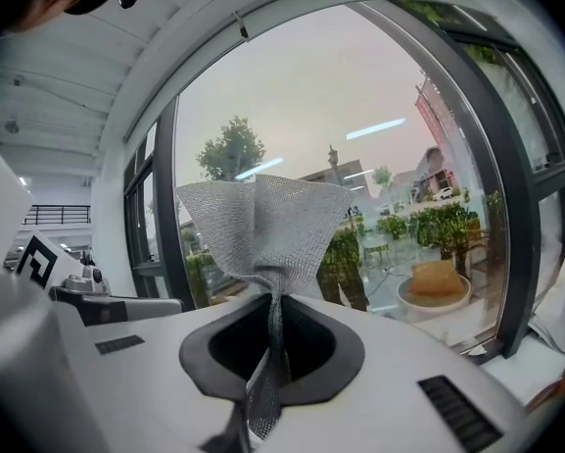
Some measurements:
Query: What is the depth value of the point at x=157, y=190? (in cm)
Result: 72.0 cm
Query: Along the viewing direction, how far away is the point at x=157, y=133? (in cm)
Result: 73.5 cm
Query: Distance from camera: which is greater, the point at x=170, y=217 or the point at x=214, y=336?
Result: The point at x=170, y=217
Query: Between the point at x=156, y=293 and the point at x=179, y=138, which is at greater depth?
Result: The point at x=156, y=293
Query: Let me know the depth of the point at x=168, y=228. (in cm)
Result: 75.7 cm
